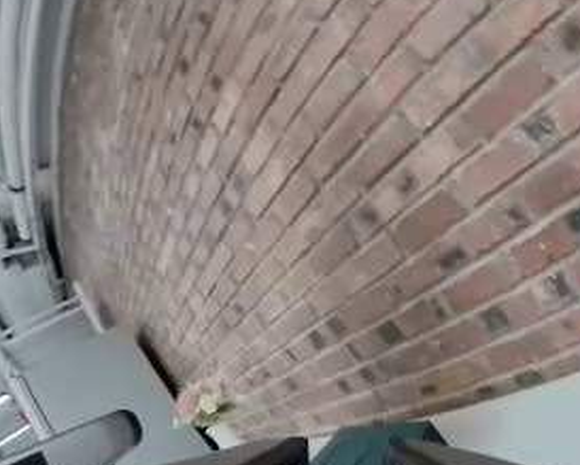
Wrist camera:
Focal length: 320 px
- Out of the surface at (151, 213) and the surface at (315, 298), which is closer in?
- It looks like the surface at (315, 298) is nearer.
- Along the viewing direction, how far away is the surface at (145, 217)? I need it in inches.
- The surface at (145, 217) sits about 42.4 inches away.
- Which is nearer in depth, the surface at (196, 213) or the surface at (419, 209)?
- Going with the surface at (419, 209).
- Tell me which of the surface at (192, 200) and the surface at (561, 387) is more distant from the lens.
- I'd go with the surface at (192, 200).
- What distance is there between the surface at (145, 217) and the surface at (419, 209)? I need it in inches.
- Looks like 36.5 inches.
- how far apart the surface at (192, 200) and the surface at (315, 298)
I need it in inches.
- I'd say 16.9 inches.
